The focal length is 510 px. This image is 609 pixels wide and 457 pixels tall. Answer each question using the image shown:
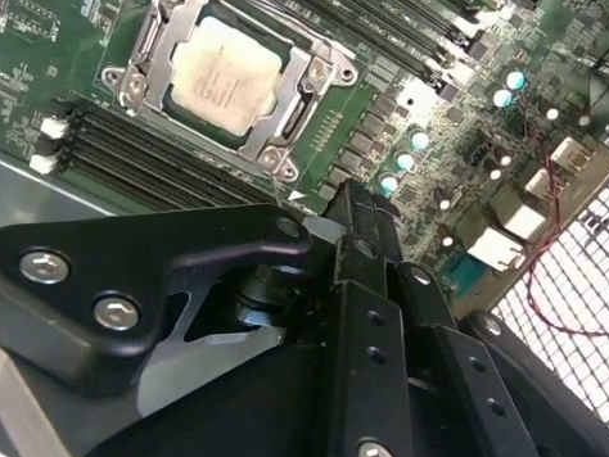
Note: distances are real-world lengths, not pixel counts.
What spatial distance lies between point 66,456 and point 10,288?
0.074 feet

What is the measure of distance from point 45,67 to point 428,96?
178mm

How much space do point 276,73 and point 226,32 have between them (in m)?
0.027

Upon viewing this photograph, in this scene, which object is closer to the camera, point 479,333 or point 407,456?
point 407,456

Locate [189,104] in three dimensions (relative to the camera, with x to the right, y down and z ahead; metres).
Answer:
(-0.052, -0.057, 0.237)

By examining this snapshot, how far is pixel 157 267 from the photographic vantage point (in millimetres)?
82

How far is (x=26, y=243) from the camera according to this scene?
74 millimetres

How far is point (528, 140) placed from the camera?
24.2 cm

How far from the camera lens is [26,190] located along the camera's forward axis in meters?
0.251

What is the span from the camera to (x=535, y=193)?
24.0 cm

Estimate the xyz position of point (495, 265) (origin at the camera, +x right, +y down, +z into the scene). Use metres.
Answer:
(0.093, 0.018, 0.245)

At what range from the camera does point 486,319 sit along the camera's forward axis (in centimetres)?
11.6

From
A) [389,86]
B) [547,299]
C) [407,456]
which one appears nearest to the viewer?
[407,456]

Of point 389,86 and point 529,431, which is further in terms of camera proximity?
point 389,86

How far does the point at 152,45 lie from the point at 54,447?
19.9 cm

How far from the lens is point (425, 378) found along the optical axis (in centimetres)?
9.4

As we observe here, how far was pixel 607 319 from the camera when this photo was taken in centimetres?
18.2

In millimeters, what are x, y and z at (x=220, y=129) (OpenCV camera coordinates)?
(-40, -47, 246)

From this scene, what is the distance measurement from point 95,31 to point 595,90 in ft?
0.751

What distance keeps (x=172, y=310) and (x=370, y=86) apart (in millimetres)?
173

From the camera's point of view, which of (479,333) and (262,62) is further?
(262,62)

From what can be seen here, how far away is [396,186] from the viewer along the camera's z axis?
250 mm

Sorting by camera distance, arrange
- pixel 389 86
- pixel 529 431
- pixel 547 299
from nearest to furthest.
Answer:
pixel 529 431
pixel 547 299
pixel 389 86
